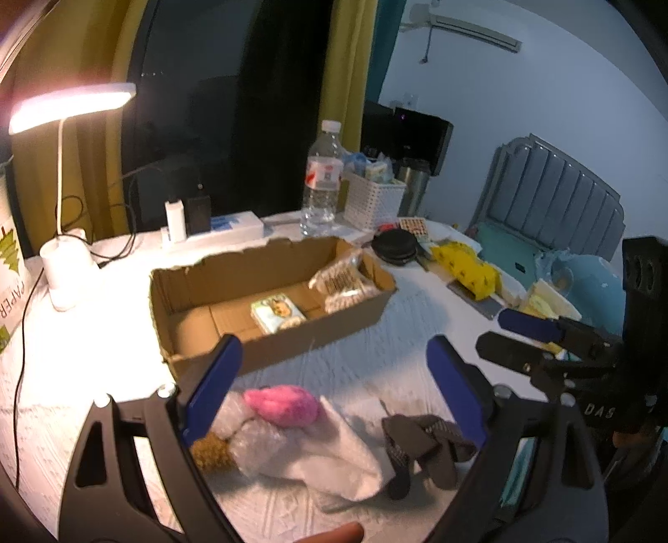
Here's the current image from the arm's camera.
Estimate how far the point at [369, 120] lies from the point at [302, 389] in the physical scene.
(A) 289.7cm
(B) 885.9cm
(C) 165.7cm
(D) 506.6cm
C
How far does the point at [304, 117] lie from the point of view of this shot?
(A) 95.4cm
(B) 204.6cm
A
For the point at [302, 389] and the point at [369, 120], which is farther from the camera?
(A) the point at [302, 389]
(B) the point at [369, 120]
B
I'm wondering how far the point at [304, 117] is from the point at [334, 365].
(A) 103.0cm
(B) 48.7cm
A
